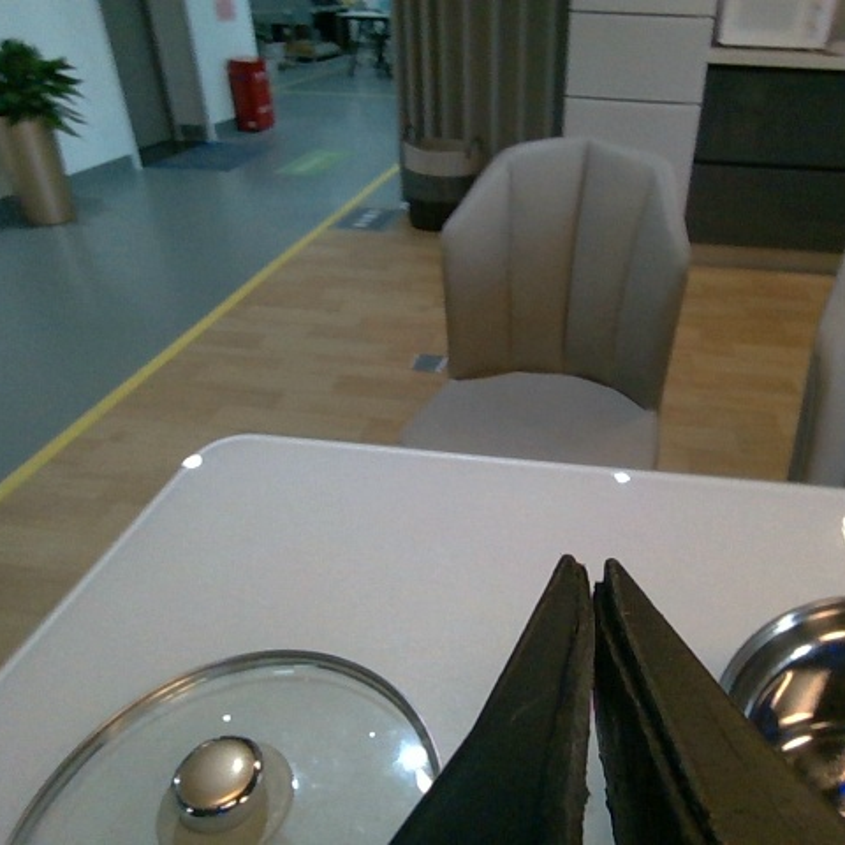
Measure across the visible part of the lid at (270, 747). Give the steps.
Actual size ≈ 21.9 cm
Edge pixels: (75, 750), (432, 745)
Apparent size = √((432 - 75)² + (750 - 745)²) = 357 px
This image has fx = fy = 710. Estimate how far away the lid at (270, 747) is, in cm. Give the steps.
Distance = focal length × actual size / apparent size = 710 × 21.9 / 357 = 43.6 cm
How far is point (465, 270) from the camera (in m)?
1.38
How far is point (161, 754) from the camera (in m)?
0.44
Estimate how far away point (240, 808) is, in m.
0.35
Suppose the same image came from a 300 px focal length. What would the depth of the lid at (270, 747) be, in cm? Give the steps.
Distance = focal length × actual size / apparent size = 300 × 21.9 / 357 = 18.4 cm
